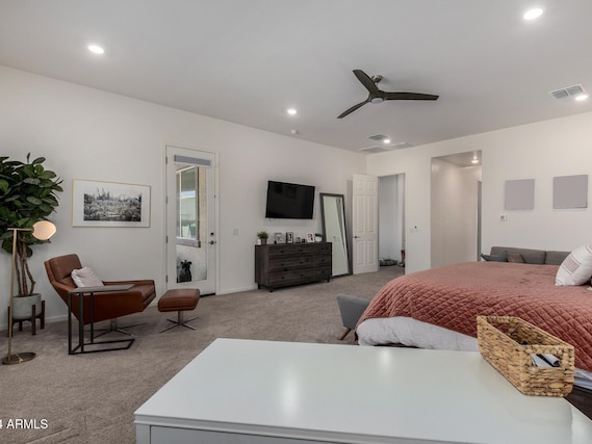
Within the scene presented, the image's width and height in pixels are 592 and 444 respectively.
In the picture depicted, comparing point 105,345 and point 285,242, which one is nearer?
point 105,345

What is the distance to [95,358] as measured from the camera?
115 inches

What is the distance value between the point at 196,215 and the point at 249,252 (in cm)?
117

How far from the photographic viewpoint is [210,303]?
4869mm

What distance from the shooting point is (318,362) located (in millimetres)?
1054

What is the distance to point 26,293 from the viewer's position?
142 inches

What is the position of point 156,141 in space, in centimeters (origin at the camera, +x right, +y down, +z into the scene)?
(-204, -118, 481)

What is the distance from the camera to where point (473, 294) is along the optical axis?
2.25 metres

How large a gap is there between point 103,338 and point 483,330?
11.8ft

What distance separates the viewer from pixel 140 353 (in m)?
3.02

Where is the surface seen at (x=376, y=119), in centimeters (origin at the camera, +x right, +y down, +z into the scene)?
(131, -167, 517)

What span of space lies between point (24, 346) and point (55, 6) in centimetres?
307

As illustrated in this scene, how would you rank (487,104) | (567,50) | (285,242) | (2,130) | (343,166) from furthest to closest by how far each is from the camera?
(343,166) → (285,242) → (487,104) → (2,130) → (567,50)

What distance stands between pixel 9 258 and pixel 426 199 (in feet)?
22.2

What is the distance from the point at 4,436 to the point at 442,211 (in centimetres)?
730

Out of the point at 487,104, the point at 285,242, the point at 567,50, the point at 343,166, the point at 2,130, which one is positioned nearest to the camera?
the point at 567,50

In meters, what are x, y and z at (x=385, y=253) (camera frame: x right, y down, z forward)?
(2.71, 0.94, 9.58)

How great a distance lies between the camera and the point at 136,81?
4023 mm

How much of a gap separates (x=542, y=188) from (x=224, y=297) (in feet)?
18.0

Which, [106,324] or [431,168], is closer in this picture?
[106,324]

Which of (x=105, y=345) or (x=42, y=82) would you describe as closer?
(x=105, y=345)

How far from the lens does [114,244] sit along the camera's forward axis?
14.6 feet

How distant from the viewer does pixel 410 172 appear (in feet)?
23.1
